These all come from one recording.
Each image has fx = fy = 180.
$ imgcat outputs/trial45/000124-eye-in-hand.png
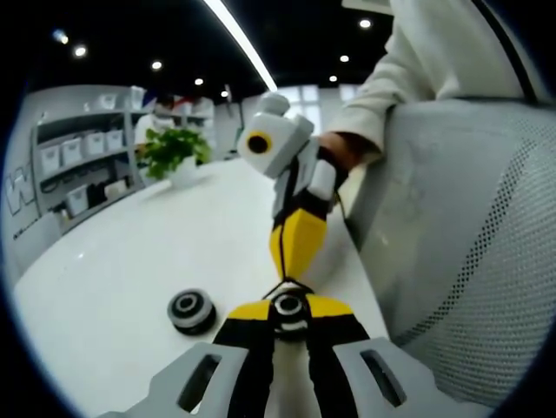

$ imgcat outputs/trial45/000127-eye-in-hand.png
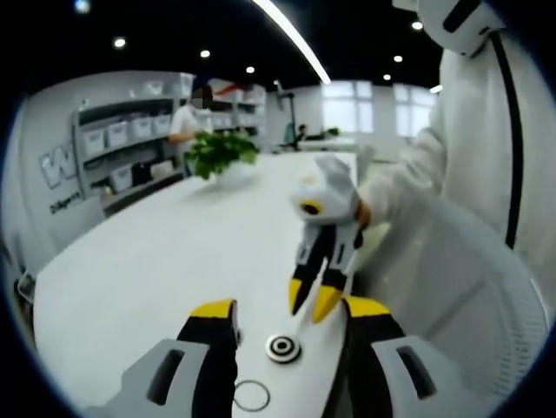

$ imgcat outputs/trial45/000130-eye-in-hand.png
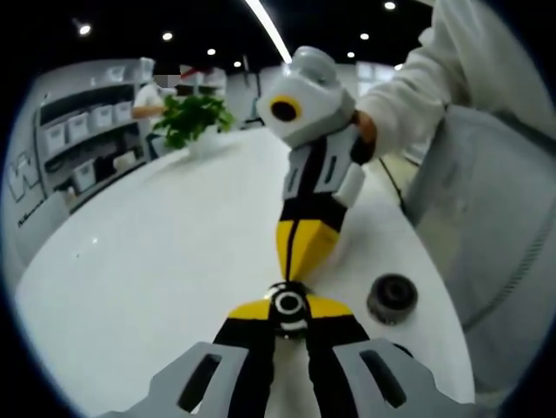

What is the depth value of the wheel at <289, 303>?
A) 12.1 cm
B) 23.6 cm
A)
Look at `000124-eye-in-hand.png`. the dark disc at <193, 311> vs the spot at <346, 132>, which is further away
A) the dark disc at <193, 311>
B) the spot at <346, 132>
B)
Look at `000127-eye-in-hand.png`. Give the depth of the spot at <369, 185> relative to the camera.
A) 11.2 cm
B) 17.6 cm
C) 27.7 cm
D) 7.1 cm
C)
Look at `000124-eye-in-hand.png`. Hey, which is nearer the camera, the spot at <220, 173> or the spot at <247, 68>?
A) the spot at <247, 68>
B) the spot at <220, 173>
B)
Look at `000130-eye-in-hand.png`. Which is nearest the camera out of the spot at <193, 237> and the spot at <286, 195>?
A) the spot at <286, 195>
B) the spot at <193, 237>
A)
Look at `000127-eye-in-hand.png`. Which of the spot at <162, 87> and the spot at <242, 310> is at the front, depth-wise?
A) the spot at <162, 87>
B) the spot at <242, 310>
B)
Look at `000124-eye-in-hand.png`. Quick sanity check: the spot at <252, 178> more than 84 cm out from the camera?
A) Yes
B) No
B)
